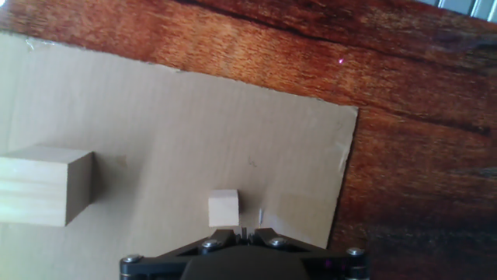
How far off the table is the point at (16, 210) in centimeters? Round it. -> 7
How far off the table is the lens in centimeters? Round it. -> 37
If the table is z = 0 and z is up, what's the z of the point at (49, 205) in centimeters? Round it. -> 7
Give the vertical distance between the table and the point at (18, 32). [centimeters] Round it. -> 0
